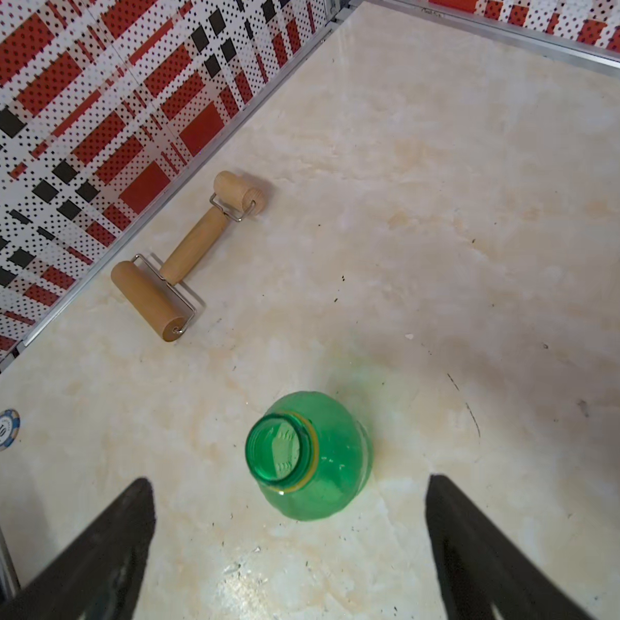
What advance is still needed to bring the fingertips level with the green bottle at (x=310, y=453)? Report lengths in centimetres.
Approx. 4.5 cm
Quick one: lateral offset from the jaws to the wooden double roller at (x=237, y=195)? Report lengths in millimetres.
Left: 59 mm
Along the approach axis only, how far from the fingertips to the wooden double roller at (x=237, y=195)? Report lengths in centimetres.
Approx. 31.1 cm
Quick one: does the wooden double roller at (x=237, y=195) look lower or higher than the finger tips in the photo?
Higher
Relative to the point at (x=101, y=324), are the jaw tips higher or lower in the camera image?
Lower
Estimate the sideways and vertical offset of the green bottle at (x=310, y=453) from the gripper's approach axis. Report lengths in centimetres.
Right: 0.7 cm and down: 3.2 cm
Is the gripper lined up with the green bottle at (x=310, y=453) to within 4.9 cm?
Yes
